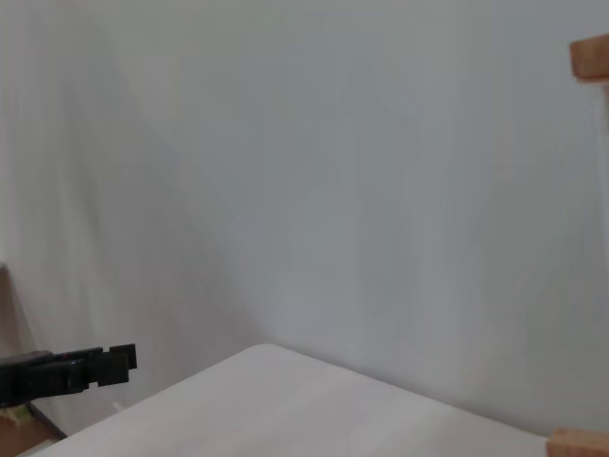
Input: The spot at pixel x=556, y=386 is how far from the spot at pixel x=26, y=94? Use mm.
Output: 1117 mm
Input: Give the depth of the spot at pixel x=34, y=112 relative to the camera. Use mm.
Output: 1196 mm
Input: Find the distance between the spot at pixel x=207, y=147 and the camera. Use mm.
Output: 776 mm
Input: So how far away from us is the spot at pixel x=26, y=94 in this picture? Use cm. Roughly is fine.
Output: 120 cm
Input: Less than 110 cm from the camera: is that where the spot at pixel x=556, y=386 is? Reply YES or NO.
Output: YES
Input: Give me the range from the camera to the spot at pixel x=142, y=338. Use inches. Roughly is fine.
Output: 45 in
